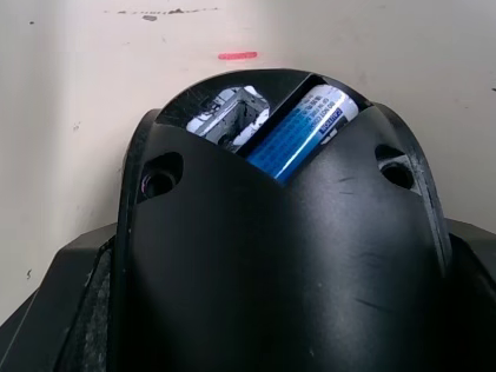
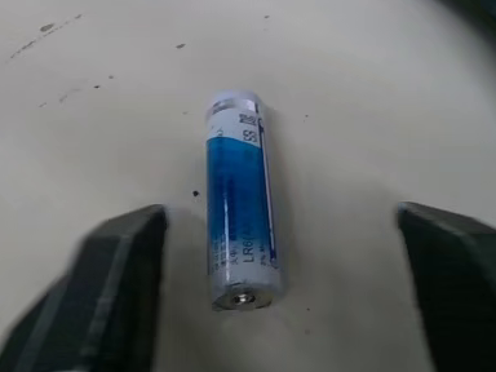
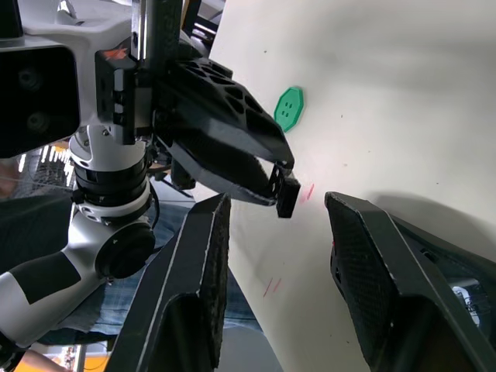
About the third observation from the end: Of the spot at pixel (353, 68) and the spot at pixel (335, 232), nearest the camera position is the spot at pixel (335, 232).
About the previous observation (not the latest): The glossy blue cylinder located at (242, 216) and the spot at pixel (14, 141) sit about 6 centimeters from each other.
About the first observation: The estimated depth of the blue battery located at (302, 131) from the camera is 9 centimeters.
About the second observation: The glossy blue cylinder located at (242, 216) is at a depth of 10 centimeters.
